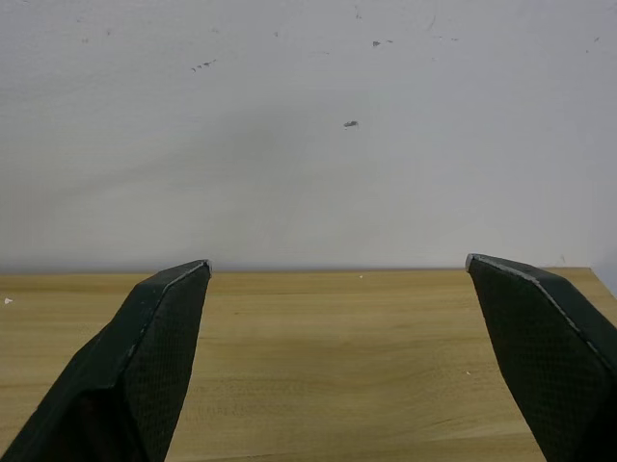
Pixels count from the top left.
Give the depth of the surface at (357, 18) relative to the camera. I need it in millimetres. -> 242 millimetres
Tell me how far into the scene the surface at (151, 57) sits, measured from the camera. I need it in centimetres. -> 25.0 centimetres
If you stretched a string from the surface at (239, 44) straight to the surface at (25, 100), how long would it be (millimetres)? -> 159 millimetres
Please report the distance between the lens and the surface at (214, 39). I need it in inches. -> 9.6 inches
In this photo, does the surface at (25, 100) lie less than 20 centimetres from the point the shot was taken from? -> no
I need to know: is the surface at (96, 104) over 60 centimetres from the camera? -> no
